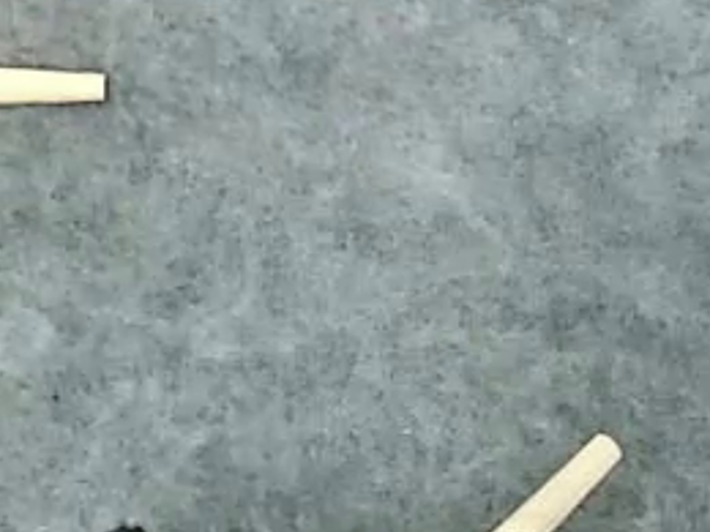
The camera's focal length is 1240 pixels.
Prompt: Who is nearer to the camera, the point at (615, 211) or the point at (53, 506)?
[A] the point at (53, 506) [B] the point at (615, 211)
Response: A

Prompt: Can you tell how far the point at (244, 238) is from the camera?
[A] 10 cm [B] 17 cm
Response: B

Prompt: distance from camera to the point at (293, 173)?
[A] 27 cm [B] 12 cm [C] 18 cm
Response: C

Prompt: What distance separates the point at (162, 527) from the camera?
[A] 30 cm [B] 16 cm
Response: B

